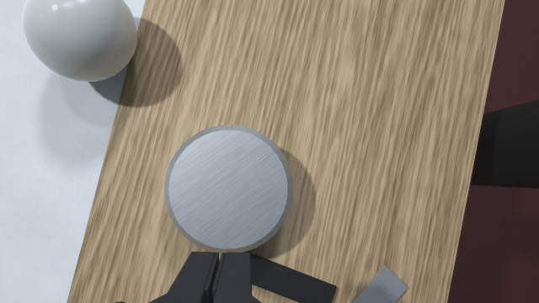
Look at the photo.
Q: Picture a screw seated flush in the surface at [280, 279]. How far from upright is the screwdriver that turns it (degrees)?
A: 0
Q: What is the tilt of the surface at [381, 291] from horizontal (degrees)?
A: 0
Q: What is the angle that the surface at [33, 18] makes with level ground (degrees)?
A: 28
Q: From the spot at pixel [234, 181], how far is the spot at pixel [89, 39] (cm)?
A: 12.1
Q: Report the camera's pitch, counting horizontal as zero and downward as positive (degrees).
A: 86
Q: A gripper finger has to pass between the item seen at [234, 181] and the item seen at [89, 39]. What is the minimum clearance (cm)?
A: 6.6
